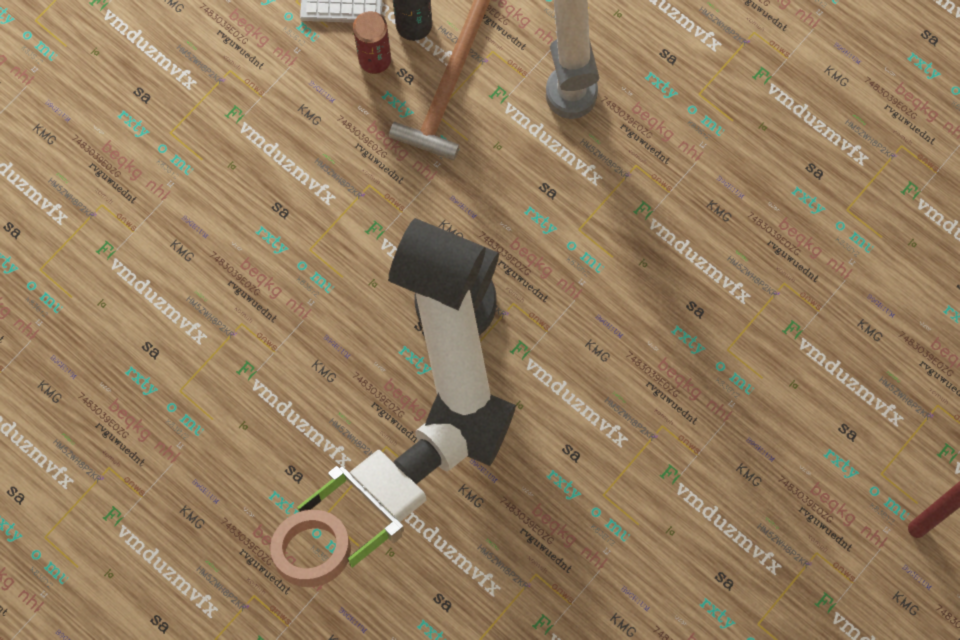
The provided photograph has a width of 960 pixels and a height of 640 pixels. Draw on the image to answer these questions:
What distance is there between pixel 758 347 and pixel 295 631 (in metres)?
0.828

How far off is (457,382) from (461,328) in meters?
0.081

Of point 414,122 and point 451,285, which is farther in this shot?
point 414,122

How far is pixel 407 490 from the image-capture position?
280.7cm

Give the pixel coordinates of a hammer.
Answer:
[444, 92]

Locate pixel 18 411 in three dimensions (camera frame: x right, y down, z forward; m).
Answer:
(-0.708, 0.140, 3.085)

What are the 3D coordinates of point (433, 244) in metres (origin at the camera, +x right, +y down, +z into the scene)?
(-0.063, -0.102, 2.730)

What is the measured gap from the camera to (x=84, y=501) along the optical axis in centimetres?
304.7

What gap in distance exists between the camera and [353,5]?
324.3cm

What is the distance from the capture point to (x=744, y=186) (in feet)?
10.407

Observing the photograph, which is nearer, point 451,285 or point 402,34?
point 451,285

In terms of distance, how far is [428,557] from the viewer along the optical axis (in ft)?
9.911

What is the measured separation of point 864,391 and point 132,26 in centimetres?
130.2

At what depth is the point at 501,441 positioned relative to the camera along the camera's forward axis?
113.84 inches

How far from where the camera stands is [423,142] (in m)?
3.169

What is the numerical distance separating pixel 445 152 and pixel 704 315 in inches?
18.89

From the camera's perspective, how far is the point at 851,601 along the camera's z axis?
2999mm
